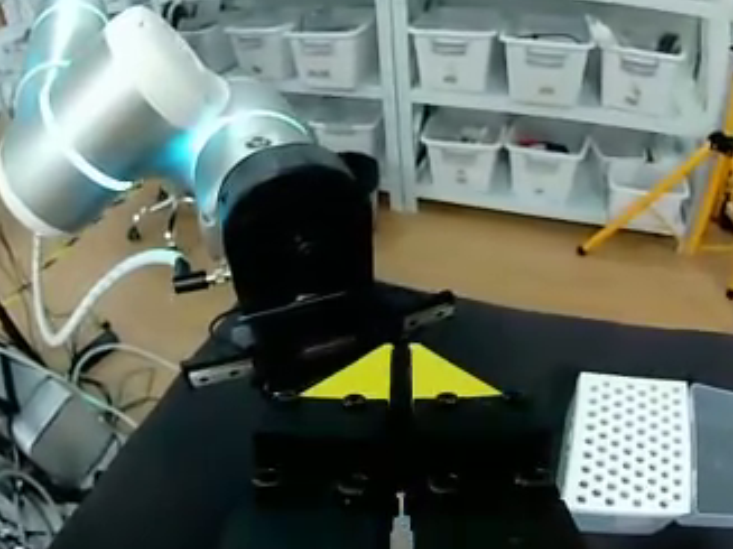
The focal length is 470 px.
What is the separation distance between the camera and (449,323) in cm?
52.5

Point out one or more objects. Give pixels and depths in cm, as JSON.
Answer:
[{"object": "white tip box", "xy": [664, 449], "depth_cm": 30.5}]

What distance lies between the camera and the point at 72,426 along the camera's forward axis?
99.0cm

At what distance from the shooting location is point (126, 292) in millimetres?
1737

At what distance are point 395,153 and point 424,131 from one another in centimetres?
14.5

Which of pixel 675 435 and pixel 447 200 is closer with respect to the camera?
pixel 675 435

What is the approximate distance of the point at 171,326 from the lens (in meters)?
1.597

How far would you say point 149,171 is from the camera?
0.311 meters

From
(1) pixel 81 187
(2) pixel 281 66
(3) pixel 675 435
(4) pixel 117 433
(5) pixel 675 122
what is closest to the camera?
(1) pixel 81 187

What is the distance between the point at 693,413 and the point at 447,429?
357 mm

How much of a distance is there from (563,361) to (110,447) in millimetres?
1171

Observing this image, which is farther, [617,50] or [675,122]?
[675,122]

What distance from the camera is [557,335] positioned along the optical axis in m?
0.488

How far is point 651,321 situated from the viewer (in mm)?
1374

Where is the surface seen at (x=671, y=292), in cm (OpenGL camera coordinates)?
(106.8, -11.2, -143.6)

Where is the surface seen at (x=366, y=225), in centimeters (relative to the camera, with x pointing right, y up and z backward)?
(0.0, 2.2, -21.3)

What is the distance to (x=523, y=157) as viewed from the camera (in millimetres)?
1604

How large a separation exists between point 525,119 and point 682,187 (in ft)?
2.205
